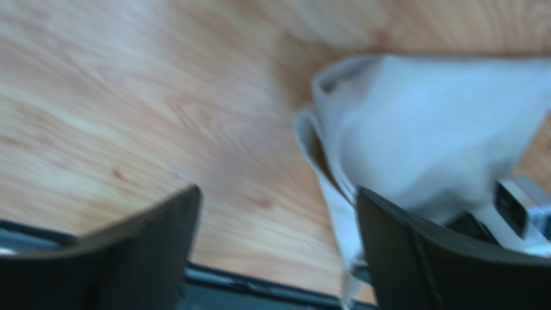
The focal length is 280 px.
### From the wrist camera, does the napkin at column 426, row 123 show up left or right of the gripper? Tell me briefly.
Right, as far as I can tell.

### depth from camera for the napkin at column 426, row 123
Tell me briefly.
24.6 cm or so.

